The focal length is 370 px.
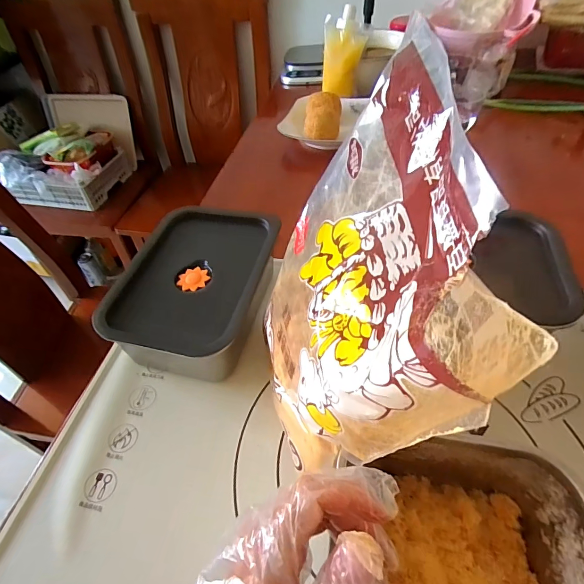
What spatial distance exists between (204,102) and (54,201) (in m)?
0.62

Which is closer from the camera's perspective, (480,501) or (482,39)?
(480,501)

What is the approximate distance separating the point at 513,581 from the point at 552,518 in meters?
0.05

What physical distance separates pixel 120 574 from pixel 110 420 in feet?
0.46

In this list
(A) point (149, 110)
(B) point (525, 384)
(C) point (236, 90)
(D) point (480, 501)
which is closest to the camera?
(D) point (480, 501)

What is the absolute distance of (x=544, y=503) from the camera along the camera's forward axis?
25.8 centimetres

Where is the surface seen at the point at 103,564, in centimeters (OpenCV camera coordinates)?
(-16.8, 24.2, 30.0)

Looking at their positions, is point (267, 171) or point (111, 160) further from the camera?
point (111, 160)

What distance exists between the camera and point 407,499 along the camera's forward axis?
0.936ft

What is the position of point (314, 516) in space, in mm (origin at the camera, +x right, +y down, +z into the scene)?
(10, 103, 162)

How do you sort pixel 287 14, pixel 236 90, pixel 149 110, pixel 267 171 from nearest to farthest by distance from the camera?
pixel 267 171 < pixel 287 14 < pixel 236 90 < pixel 149 110

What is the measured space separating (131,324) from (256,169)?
479 millimetres

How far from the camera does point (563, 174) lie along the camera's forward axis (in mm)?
649

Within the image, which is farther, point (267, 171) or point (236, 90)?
point (236, 90)

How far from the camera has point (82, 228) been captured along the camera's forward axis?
48.66 inches

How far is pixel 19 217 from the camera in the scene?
2.592 feet

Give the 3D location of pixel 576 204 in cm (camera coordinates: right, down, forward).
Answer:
(43.6, -13.3, 60.6)

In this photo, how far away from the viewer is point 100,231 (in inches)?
49.41

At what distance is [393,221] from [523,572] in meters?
0.27

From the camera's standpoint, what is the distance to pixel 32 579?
27.6 centimetres

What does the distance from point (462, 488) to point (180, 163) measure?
144.2 cm

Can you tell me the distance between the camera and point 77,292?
97.0 cm

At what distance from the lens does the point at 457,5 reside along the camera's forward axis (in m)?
0.99
